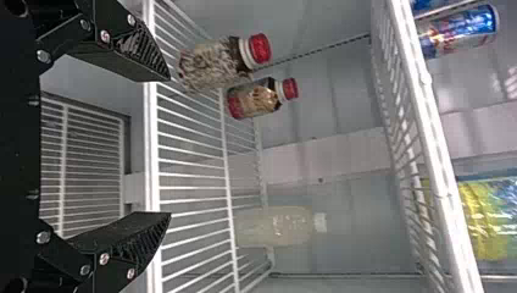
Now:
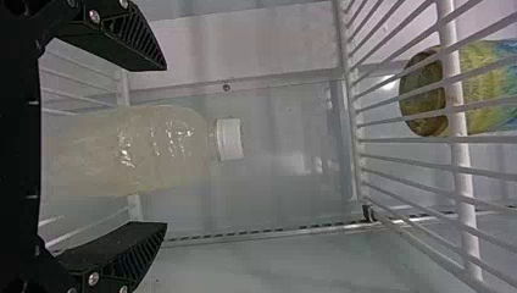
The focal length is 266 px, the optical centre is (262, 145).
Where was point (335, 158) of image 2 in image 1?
[398, 226]
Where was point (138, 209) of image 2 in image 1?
[272, 254]
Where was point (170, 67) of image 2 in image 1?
[287, 171]
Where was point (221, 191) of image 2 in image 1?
[320, 245]
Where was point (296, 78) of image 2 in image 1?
[365, 174]
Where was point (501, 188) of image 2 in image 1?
out of view
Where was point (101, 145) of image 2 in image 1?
[266, 225]
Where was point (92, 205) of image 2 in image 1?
[248, 250]
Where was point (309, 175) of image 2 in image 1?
[379, 238]
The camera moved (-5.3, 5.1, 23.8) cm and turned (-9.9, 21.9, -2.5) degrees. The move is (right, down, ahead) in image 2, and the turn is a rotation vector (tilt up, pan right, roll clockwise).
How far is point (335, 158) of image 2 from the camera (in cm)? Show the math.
Same point in image 1: (398, 226)
Lens distortion: small
With the camera's turn undone = (398, 226) rotated by (9.9, -21.9, 2.5) degrees = (281, 175)
Parallax in x = 281 - 335 = -54 px
Pixels from centre = 281 - 262 = 19 px
Depth = (focal length × move right - pixels from centre × move ahead) / parallax = (266 × (-5.3) - 19 × 23.8) / (-54) = (-1409.8 - 452.2) / (-54) = -1862 / (-54) = 34.5 cm
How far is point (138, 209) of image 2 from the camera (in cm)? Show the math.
Same point in image 1: (272, 254)
Lens distortion: small
With the camera's turn undone = (272, 254) rotated by (9.9, -21.9, 2.5) degrees = (165, 206)
Parallax in x = 165 - 138 = 27 px
Pixels from centre = 165 - 262 = -97 px
Depth = (focal length × move right - pixels from centre × move ahead) / parallax = (266 × (-5.3) - (-97) × 23.8) / 27 = (-1409.8 - (-2308.6)) / 27 = 898.8 / 27 = 33.3 cm
